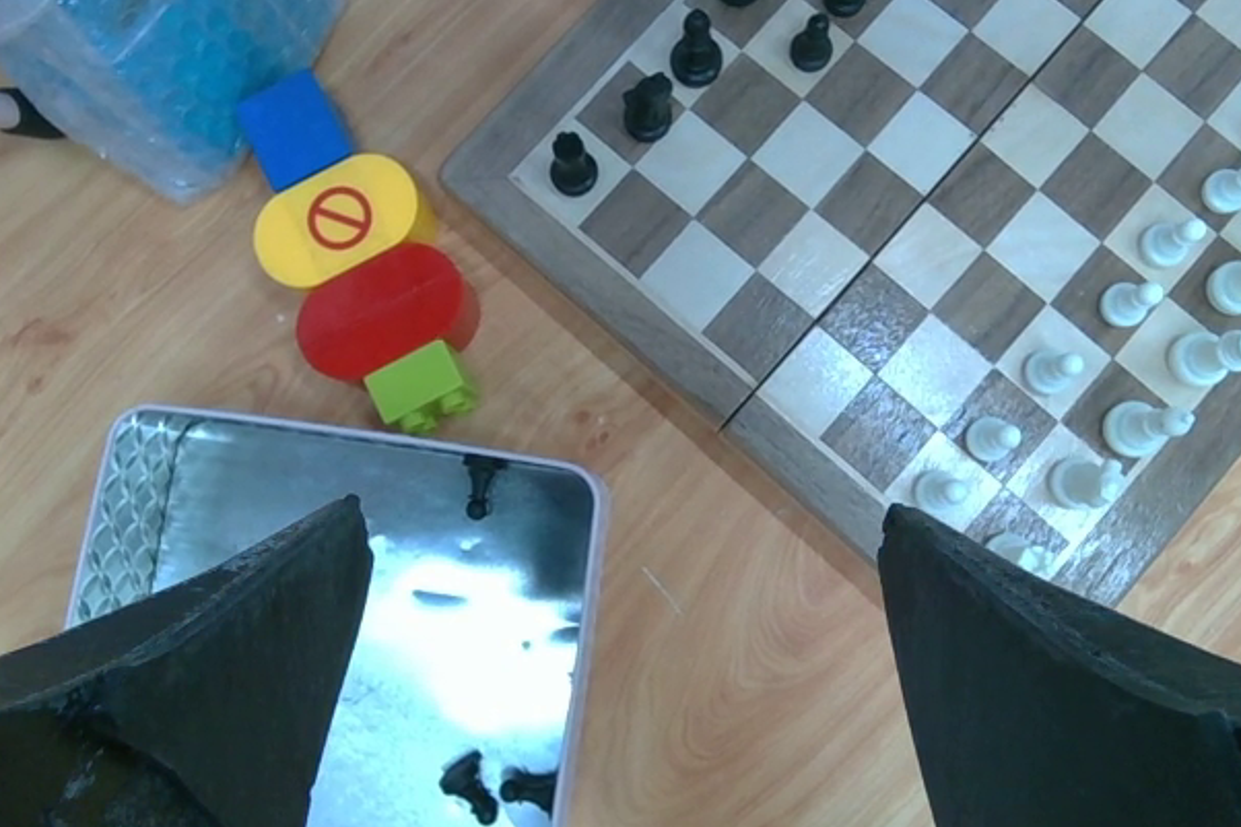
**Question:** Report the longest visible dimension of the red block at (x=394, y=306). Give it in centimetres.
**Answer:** Approx. 6.3 centimetres

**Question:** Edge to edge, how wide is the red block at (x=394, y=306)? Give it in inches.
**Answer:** Approx. 1.5 inches

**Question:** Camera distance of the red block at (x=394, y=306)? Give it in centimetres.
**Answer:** Approx. 32.2 centimetres

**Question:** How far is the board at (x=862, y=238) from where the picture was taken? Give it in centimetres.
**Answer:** Approx. 32.5 centimetres

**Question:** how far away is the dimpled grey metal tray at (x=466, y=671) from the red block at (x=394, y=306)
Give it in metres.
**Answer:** Approx. 0.138 metres

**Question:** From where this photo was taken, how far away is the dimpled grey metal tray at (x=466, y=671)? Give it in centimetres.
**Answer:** Approx. 33.6 centimetres

